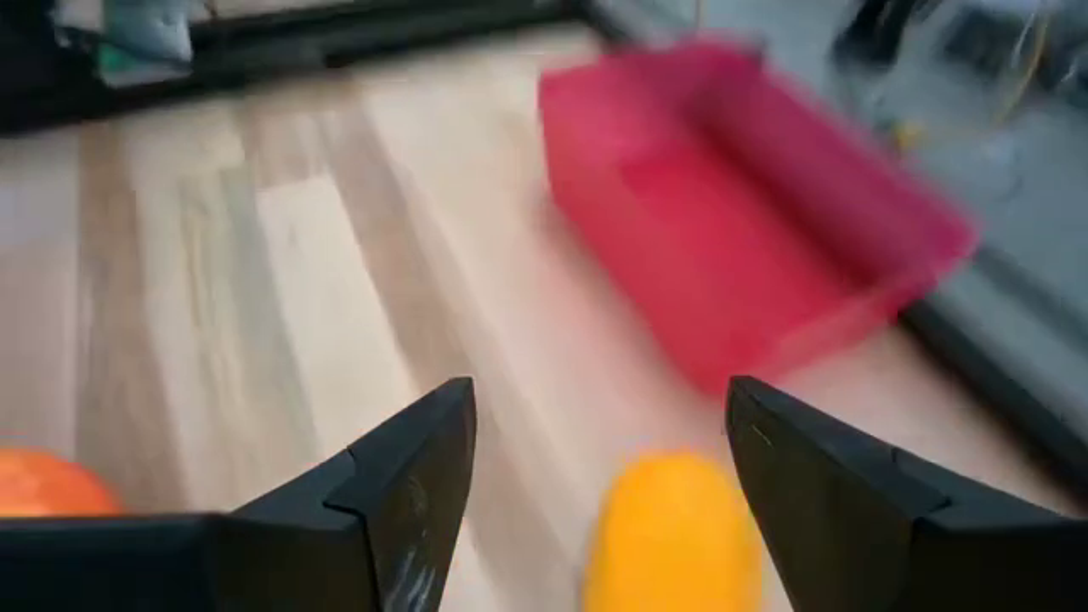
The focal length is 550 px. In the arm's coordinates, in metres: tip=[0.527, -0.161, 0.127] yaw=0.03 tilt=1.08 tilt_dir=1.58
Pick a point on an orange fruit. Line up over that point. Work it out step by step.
Orange fruit: at (674, 558)
Where the gripper would land: (568, 583)
Gap right in the picture ≈ 0.029 m
Gap up in the picture ≈ -0.004 m
Picture right, in the arm's axes = (cos(yaw), sin(yaw)) = (cos(0.03), sin(0.03)) = (1.000, 0.030)
Picture up, in the arm's axes = (-sin(yaw), cos(yaw)) = (-0.030, 1.000)
Move = gap right · picture right + gap up · picture up = 0.029 · (1.000, 0.030) + (-0.004) · (-0.030, 1.000) = (0.029, -0.003) m
New position = tip + move = (0.527, -0.161) + (0.029, -0.003) = (0.556, -0.164) m
Distance to move = √(0.029² + (-0.003)²) = 0.029 m
Lined up before moving (within 0.02 m)? 0.029 ≥ 0.02, so no
